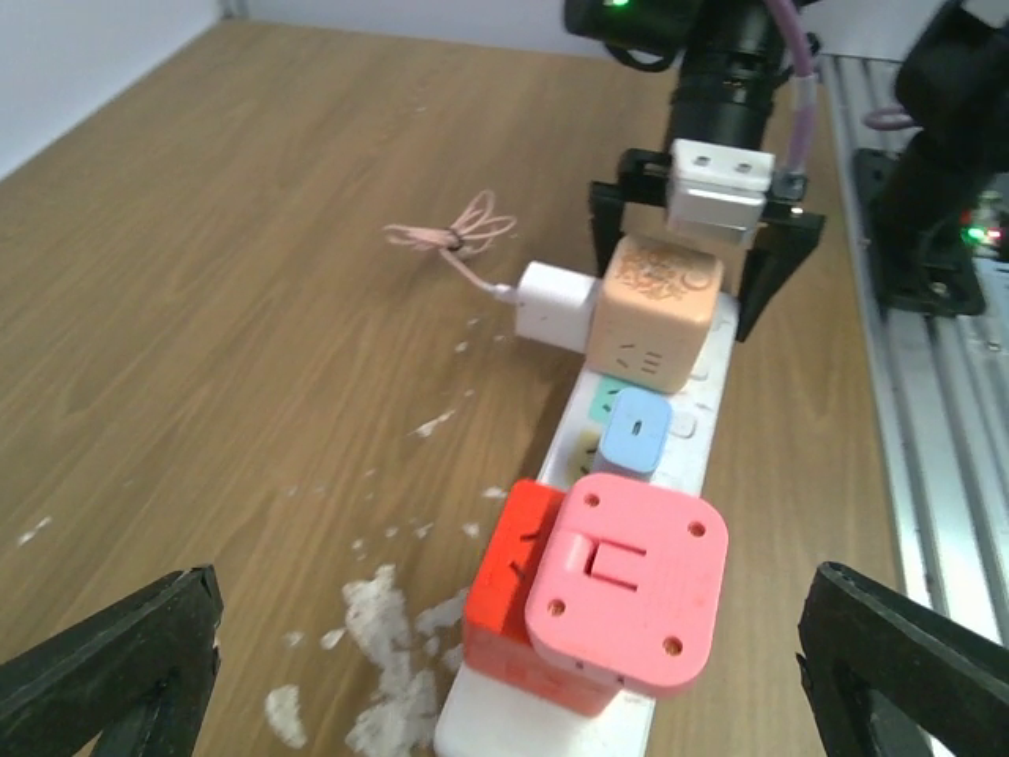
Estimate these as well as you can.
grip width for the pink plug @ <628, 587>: 5.5 centimeters
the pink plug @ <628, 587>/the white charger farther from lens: the white charger
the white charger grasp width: 4.5 centimeters
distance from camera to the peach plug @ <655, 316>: 30.1 centimeters
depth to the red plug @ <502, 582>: 20.8 centimeters
